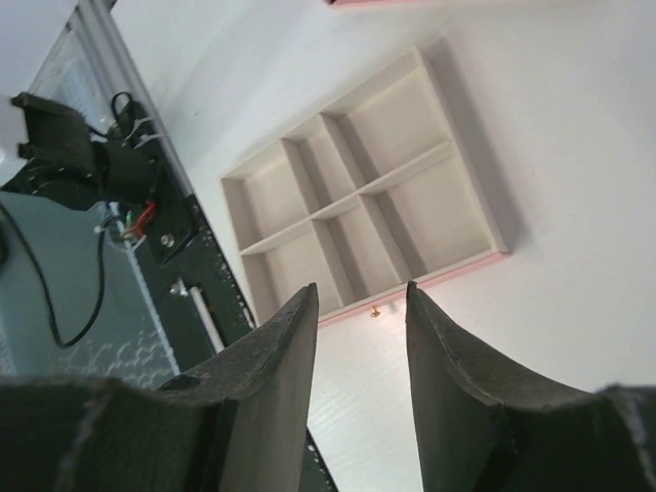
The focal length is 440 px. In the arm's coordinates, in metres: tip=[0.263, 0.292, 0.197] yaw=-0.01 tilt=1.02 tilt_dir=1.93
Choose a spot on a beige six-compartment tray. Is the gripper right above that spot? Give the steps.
Beige six-compartment tray: pixel (360, 214)
Spot straight below the gripper: (498, 276)
Gap right in the image: about -0.110 m
Gap up in the image: about 0.048 m
Image right, in the arm's axes = (cos(yaw), sin(yaw)) = (cos(-0.01), sin(-0.01)) = (1.000, -0.010)
Image up, in the arm's axes = (-sin(yaw), cos(yaw)) = (0.010, 1.000)
Move = gap right * image right + gap up * image up = -0.110 * (1.000, -0.010) + 0.048 * (0.010, 1.000) = (-0.110, 0.049) m
Goal = tip + move = (0.263, 0.292) + (-0.110, 0.049) = (0.153, 0.341) m
Distance to move = sqrt((-0.110)^2 + 0.049^2) = 0.120 m
Lined up (within 0.02 m)? 0.120 >= 0.02, so no
